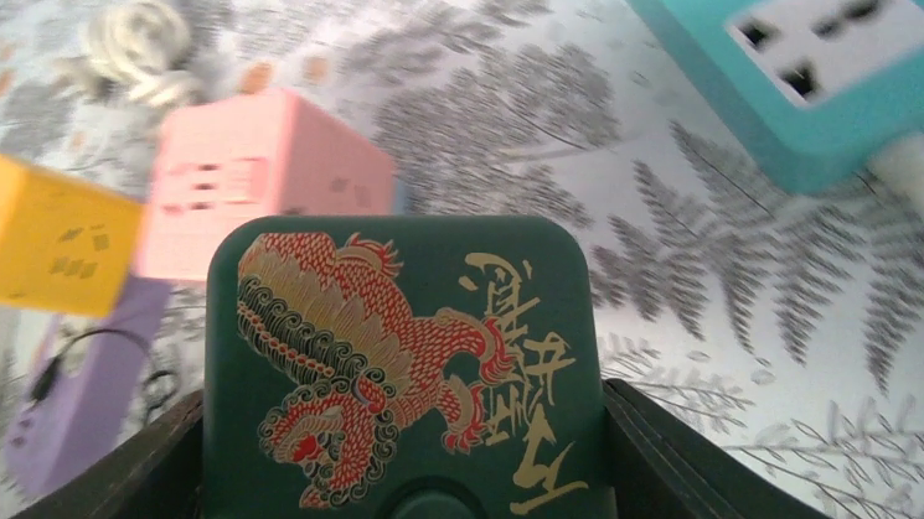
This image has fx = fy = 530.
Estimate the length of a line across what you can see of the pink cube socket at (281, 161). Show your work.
Actual size ≈ 7.6 cm
Edge pixels: (144, 213), (356, 133)
Apparent size = √((356 - 144)² + (213 - 133)²) = 227 px
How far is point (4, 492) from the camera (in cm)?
33.0
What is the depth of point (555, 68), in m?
0.211
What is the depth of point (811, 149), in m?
0.135
